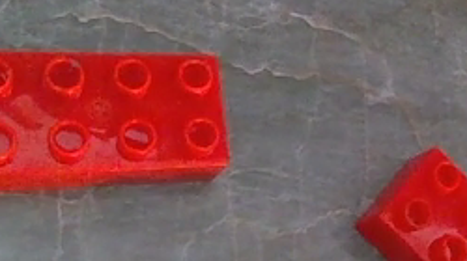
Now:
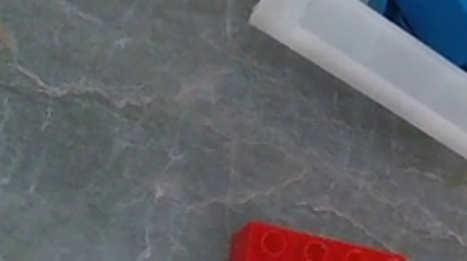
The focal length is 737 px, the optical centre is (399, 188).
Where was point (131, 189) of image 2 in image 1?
out of view
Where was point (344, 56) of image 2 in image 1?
out of view
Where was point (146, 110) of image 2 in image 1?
out of view
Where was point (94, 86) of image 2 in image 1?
out of view
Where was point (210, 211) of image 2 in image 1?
out of view
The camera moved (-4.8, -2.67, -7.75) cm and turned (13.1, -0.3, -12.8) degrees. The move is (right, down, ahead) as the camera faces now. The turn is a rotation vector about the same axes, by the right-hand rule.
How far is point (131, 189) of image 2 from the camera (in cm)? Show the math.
In image 1: out of view, so can't triangulate
Depth: about 25.8 cm
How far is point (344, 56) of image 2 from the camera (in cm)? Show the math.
In image 1: out of view, so can't triangulate
Depth: about 27.8 cm
